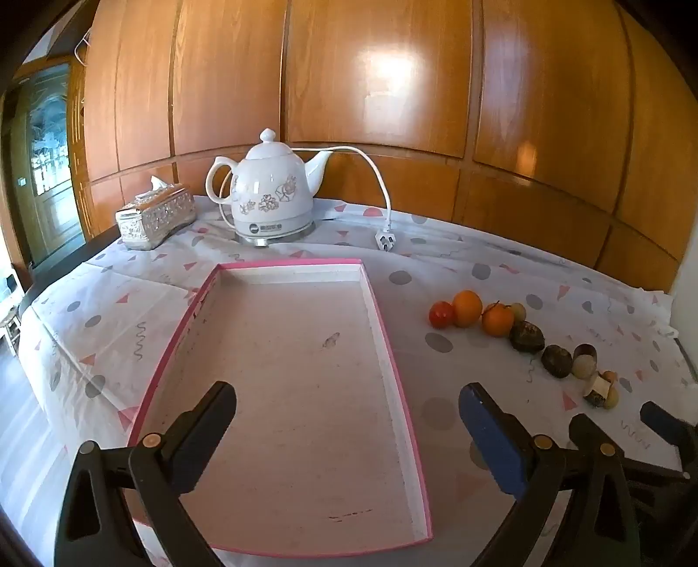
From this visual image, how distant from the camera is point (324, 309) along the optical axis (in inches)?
11.17

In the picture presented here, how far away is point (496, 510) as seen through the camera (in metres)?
0.118

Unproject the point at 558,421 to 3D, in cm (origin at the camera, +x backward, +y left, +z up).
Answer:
(-17.3, -19.8, -11.0)

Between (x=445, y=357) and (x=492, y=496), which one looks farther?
(x=445, y=357)

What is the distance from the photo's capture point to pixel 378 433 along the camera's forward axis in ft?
0.567

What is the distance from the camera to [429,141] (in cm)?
41.7

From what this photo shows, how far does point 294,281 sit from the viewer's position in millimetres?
323

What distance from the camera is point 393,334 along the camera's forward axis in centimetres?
26.0

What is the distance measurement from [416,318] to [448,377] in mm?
82

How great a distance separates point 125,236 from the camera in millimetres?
418

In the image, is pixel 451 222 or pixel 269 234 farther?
pixel 451 222

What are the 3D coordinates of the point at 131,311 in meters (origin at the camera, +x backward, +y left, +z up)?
(-0.271, 0.287, -0.010)

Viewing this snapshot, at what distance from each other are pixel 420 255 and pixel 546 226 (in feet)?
1.051

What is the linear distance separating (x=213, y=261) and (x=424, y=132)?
1.420ft

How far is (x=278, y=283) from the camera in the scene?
0.320 m

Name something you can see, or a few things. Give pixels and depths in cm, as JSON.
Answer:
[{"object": "silver tissue box", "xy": [155, 216], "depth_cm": 41.7}, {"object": "white floral electric kettle", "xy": [273, 192], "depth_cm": 37.7}, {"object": "shallow pink-rimmed tray", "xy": [379, 333], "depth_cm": 22.6}]

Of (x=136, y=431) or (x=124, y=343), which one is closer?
(x=136, y=431)

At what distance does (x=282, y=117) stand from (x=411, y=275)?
0.434 metres
